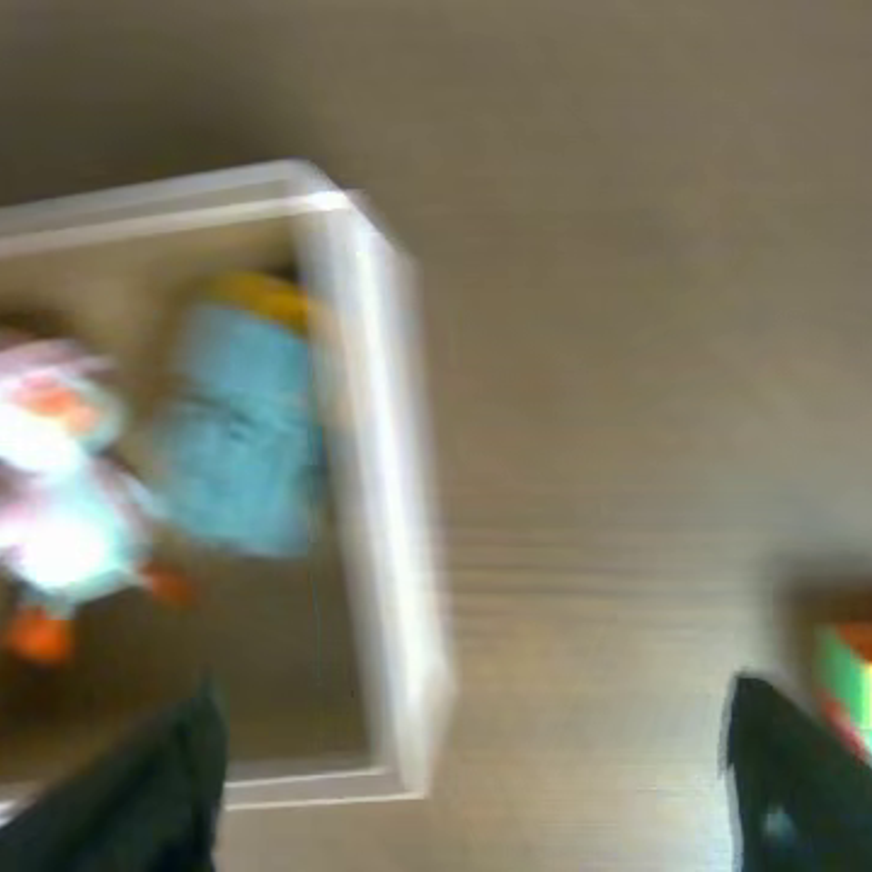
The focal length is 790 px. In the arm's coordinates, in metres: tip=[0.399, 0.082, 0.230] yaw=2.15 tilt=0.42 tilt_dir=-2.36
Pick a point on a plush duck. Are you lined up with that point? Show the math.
Plush duck: pixel (18, 408)
Going straight down, the gripper lands at: (508, 507)
Offset right in the image: about -0.187 m
Offset up in the image: about 0.040 m
Image right, in the arm's axes = (cos(yaw), sin(yaw)) = (cos(2.15), sin(2.15)) = (-0.547, 0.837)
Image up, in the arm's axes = (-sin(yaw), cos(yaw)) = (-0.837, -0.547)
Move = offset right * image right + offset up * image up = -0.187 * (-0.547, 0.837) + 0.040 * (-0.837, -0.547) = (0.069, -0.178) m
Target = tip + move = (0.399, 0.082) + (0.069, -0.178) = (0.468, -0.096) m
Distance to move = sqrt(0.069^2 + (-0.178)^2) = 0.191 m
Lined up (within 0.02 m)? 0.191 >= 0.02, so no
